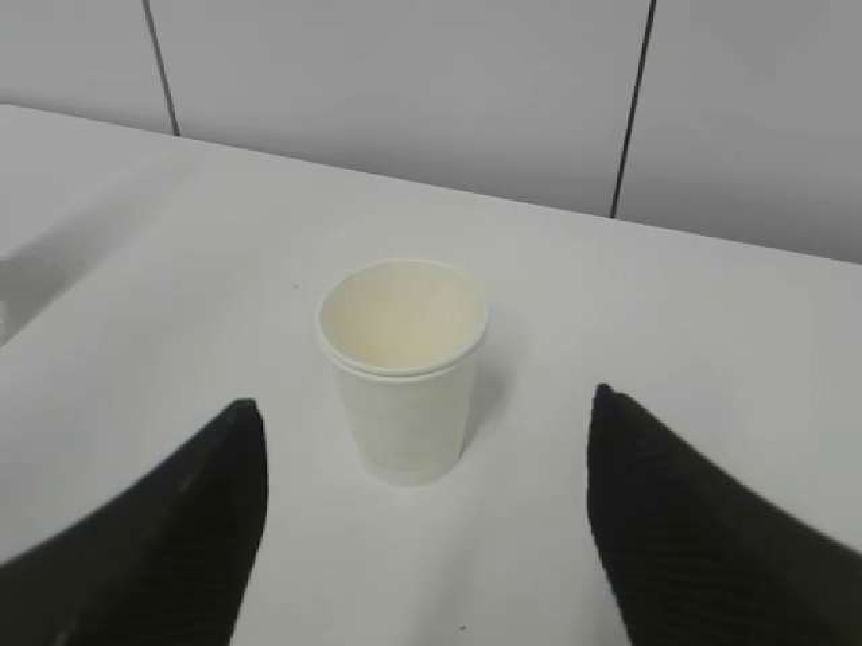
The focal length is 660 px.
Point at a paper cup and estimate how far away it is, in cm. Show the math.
Position in the image: (402, 326)
Edge pixels: (371, 469), (415, 259)
Size in the image = √((415 - 371)² + (469 - 259)²) = 215 px
Real size ≈ 10.0 cm
Depth = focal length · real size / size in the image = 660 · 10.0 / 215 = 30.7 cm
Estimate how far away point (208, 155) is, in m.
0.588
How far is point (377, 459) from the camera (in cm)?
30.2
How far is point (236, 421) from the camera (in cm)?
10.4
